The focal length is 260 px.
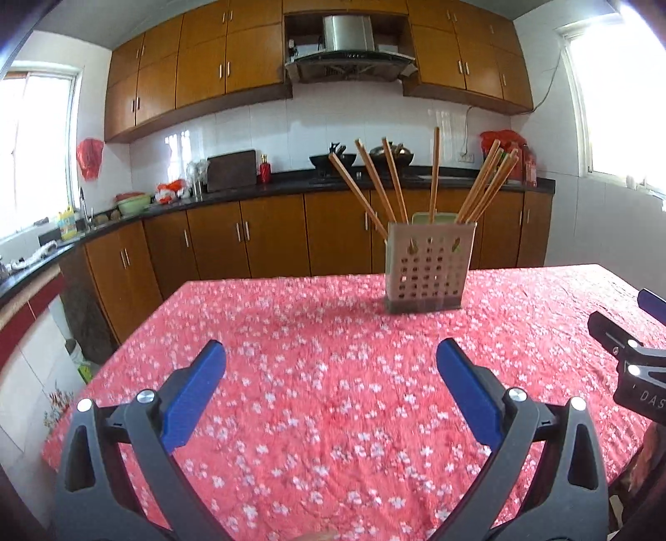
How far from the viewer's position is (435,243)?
340 millimetres

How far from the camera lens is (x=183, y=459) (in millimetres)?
159

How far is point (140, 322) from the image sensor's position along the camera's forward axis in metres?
1.325

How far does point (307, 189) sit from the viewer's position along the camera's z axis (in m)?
1.399

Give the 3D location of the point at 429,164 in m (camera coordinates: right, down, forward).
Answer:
(0.811, -0.894, 1.883)

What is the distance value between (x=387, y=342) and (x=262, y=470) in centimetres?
22.4

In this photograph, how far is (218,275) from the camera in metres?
1.572

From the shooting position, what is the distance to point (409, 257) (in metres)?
0.350

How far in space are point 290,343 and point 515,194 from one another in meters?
1.858

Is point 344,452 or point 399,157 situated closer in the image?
point 344,452

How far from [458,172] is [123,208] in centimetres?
286.4

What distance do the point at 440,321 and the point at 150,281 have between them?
1834 mm

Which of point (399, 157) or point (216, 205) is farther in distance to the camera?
point (399, 157)

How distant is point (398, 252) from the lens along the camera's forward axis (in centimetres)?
34.8

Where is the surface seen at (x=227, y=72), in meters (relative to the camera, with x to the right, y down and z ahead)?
(-0.715, -1.357, 1.237)

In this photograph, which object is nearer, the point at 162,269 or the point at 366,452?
the point at 366,452

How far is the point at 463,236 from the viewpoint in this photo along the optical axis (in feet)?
1.094

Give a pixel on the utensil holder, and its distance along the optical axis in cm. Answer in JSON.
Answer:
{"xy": [429, 266], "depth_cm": 35.9}
